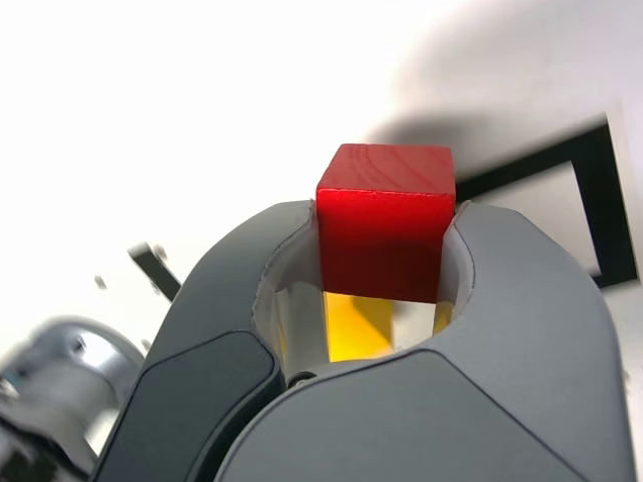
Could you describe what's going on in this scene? A grey gripper has a glossy red block between its fingers, with something yellow visible through the gap below. The background is a bright white surface with black markings that look like the corner of an outline. A blurry, silvery metallic object sits at the lower left.
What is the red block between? the grey gripper's fingers
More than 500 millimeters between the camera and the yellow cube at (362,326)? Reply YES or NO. NO.
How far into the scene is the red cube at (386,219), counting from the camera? 108 millimeters.
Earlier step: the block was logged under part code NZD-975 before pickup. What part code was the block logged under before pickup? The block was logged under part code NZD-975.
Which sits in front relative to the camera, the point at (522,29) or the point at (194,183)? The point at (522,29).
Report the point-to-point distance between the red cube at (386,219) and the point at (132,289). 245 millimeters.
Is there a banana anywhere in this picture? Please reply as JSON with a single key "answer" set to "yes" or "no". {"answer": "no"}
